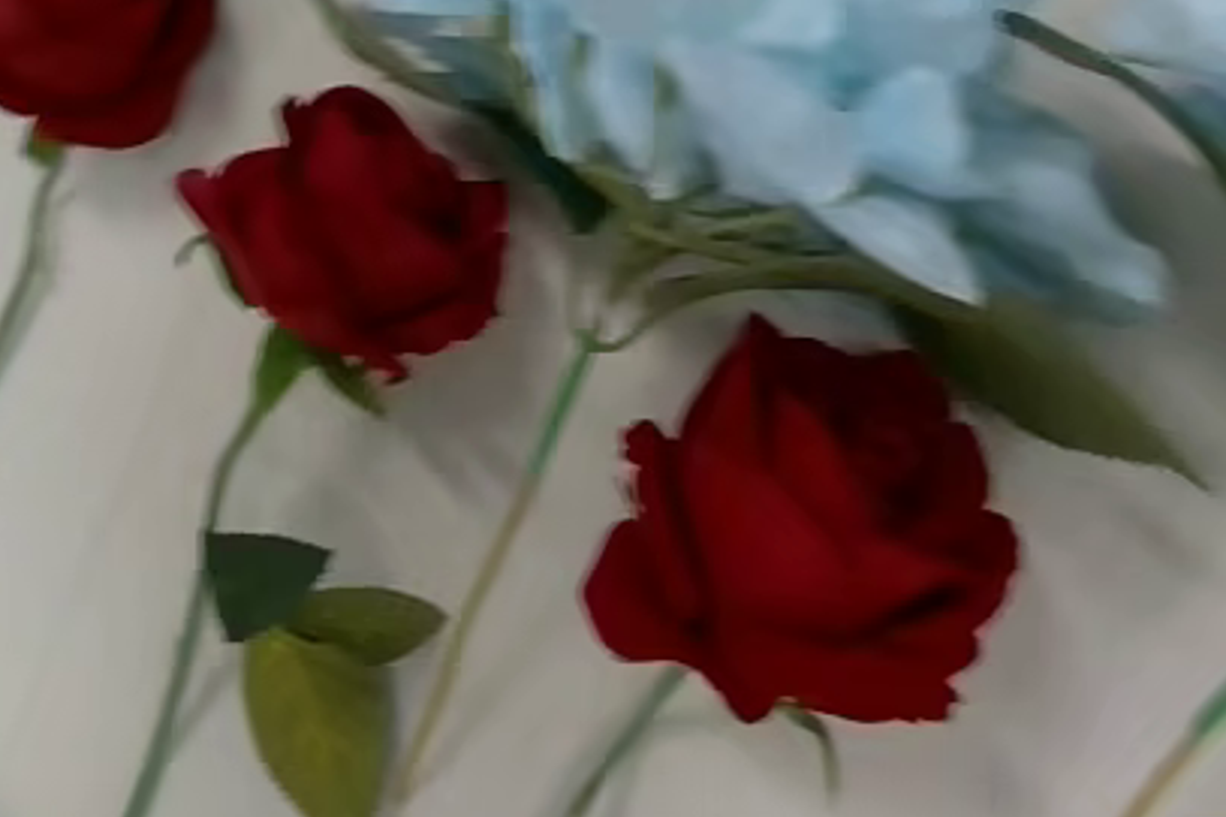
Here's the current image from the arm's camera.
The breadth of the red rose at (814, 526) is about 7.9 cm.
